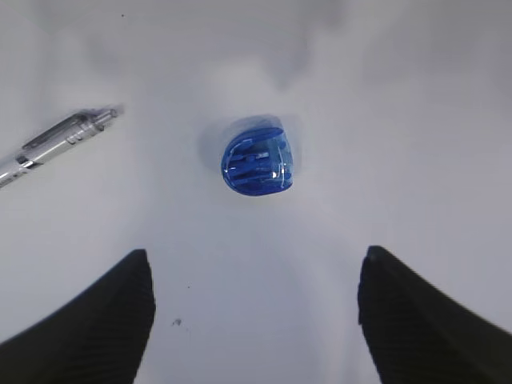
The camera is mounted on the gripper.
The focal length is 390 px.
<question>Would you mind estimating how wide the blue pencil sharpener at pixel x=258, y=164 is in centimetres?</question>
<answer>4.0 centimeters or so.</answer>
<question>How far off is the blue pencil sharpener at pixel x=258, y=164 from whoever took this picture in centimetres?</question>
<answer>Roughly 22.2 centimeters from the viewpoint.</answer>
